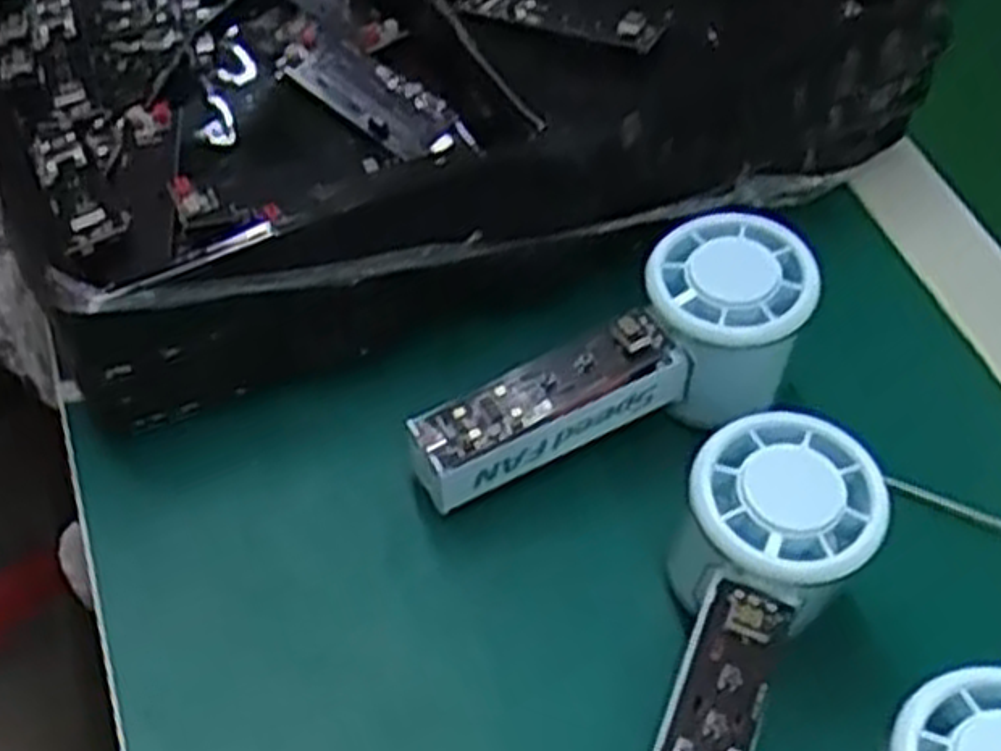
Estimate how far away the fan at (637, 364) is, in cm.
42.7
